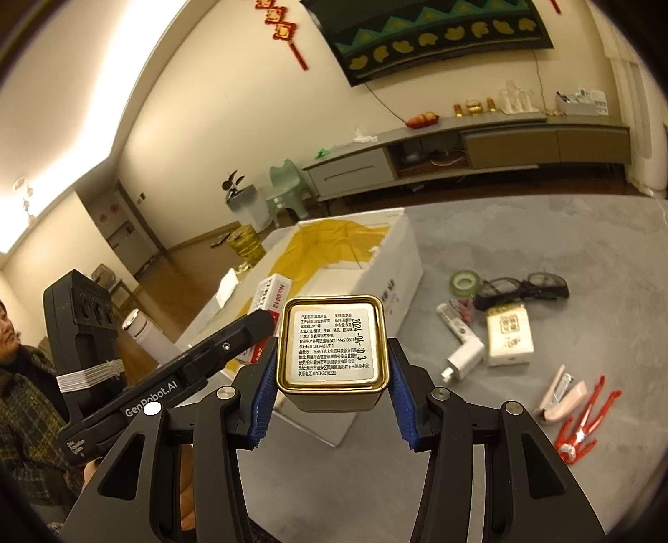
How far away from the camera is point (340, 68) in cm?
136.5

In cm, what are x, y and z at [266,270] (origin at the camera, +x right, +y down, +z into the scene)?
(-10.9, -1.0, 42.7)

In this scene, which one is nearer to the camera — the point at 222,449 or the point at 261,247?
the point at 222,449

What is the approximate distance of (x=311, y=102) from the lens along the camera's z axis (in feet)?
5.379

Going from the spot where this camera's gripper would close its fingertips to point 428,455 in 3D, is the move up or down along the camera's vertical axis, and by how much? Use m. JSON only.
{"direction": "down", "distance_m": 0.146}

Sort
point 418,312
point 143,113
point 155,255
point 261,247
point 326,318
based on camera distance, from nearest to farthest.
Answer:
point 326,318 < point 418,312 < point 261,247 < point 143,113 < point 155,255

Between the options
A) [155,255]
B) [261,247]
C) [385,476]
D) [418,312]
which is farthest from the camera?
[155,255]

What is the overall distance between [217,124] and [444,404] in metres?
2.818

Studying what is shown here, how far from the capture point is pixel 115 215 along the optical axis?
3.937 meters

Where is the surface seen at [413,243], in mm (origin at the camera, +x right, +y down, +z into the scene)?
(119, -47, 351)

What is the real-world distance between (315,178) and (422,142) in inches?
31.95

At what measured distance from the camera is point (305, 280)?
0.497m

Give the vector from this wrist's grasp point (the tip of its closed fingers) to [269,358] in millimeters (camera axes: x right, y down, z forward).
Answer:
(-26, -4, -32)

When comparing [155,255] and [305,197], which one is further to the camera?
[155,255]

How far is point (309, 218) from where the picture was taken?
208.1cm

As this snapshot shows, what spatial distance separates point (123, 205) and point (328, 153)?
4988mm

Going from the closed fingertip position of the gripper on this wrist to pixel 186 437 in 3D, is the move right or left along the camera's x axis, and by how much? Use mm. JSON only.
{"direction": "left", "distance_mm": 46}

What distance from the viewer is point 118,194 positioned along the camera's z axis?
3.875 metres

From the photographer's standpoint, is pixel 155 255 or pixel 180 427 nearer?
pixel 180 427

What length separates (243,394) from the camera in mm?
77

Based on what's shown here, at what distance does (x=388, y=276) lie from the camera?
0.293 meters

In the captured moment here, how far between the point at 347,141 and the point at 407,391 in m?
2.008

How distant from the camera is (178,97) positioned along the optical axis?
6.447 ft

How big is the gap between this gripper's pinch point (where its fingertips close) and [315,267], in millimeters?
389

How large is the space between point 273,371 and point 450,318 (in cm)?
28.3

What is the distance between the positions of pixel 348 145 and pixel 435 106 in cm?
69.6

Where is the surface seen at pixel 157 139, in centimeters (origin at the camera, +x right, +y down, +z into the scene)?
(-234.9, -186.2, 254.7)
